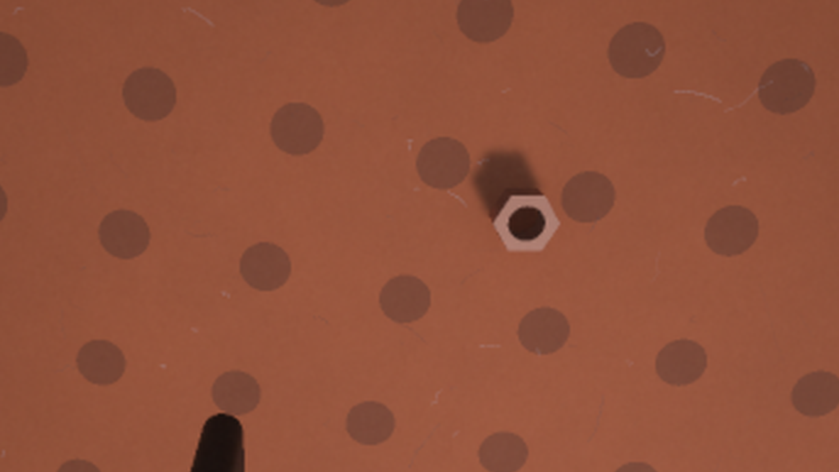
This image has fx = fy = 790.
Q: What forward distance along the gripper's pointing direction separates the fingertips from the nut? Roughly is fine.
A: about 15 cm
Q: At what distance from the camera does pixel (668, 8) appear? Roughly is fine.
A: about 26 cm
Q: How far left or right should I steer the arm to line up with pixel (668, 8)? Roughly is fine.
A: right 7 cm
